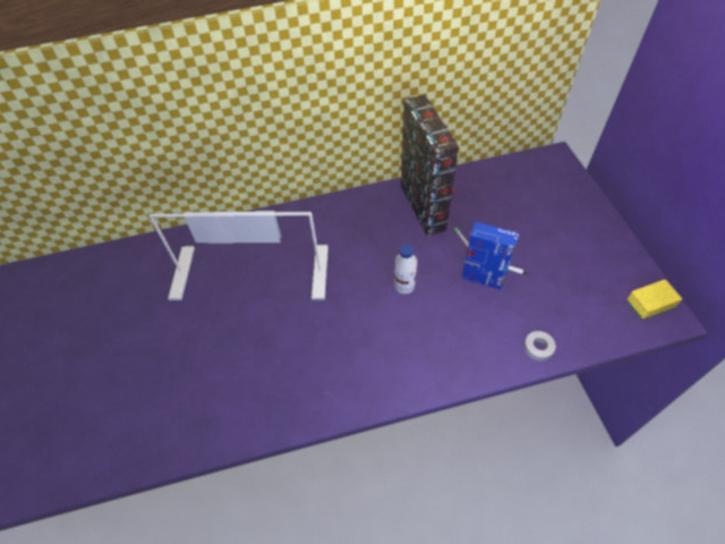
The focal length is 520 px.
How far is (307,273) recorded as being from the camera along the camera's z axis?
1.307 m

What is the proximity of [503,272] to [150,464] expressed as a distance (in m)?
0.858

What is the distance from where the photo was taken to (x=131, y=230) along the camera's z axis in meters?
1.475

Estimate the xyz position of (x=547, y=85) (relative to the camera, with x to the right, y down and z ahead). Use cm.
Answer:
(51.2, -51.6, 145.2)

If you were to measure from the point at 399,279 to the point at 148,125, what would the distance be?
27.23 inches

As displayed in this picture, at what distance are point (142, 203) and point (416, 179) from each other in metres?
0.738

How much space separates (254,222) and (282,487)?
1160 mm

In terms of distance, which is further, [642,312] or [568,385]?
[568,385]

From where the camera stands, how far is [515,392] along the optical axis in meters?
2.065

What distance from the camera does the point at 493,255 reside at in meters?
1.169

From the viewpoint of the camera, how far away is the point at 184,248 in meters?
1.352

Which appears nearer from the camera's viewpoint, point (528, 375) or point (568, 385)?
point (528, 375)

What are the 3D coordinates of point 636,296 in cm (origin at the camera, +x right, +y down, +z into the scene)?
(62.0, 5.5, 119.2)

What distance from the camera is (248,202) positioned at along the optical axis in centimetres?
150.6

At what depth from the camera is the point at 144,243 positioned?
4.537ft

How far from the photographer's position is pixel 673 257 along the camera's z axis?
1.409 metres
